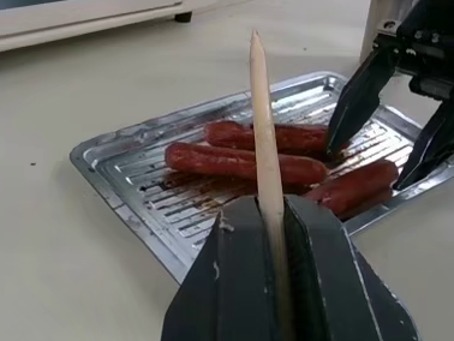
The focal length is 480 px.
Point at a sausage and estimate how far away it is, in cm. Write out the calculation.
Location: (344, 193)
Edges: (347, 173), (361, 207)
Span in pixels = √((361 − 347)² + (207 − 173)²) = 37 px
Physical span ≈ 2.0 cm
Distance = focal length × physical span ÷ span in pixels = 480 × 2.0 ÷ 37 = 25.9 cm
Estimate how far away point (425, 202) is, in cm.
26.9
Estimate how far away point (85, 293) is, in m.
0.19
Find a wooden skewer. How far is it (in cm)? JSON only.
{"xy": [268, 193], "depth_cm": 9.8}
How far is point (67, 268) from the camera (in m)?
0.20
